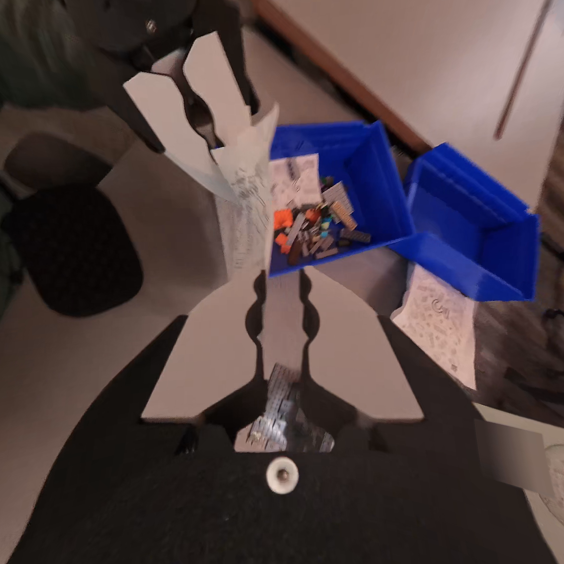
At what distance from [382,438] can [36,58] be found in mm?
418

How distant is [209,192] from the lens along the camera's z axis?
46.2cm

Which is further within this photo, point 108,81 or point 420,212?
point 420,212

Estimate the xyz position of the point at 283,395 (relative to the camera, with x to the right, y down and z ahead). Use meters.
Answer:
(0.003, 0.192, 0.445)

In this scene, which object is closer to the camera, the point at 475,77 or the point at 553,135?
the point at 475,77

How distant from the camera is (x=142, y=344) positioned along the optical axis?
39.5 cm

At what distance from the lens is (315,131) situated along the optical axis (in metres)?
0.436

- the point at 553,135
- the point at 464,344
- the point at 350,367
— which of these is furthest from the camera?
the point at 553,135

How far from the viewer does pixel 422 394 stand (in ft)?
0.222

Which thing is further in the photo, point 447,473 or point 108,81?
point 108,81

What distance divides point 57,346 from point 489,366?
6.512ft

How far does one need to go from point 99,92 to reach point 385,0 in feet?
2.345

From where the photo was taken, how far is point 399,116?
1.780 ft

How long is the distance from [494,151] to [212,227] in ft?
2.179

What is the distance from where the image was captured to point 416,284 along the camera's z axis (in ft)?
1.696

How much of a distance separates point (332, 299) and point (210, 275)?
0.366m

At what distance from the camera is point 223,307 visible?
0.098 metres

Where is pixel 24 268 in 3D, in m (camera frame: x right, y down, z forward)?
(-0.345, -0.018, 0.360)

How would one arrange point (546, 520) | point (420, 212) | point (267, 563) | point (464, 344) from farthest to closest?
1. point (420, 212)
2. point (464, 344)
3. point (546, 520)
4. point (267, 563)

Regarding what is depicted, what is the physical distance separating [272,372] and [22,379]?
0.338 meters

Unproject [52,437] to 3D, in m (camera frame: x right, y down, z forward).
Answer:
(-0.298, 0.202, 0.344)

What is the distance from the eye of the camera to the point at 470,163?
533 millimetres

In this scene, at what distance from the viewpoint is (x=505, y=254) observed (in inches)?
23.40
